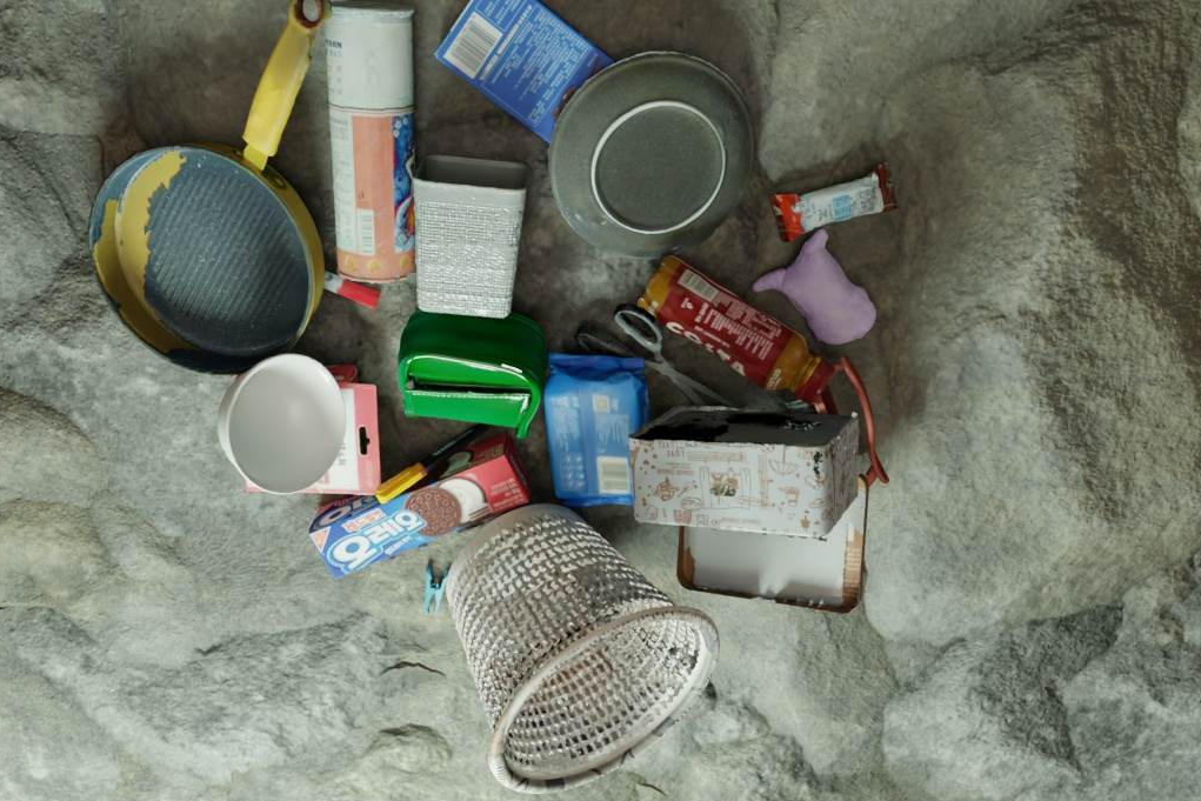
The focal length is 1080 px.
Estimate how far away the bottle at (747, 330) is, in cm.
93.3
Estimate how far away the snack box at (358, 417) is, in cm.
99.3
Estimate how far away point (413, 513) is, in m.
0.994
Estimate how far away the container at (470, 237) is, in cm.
90.3
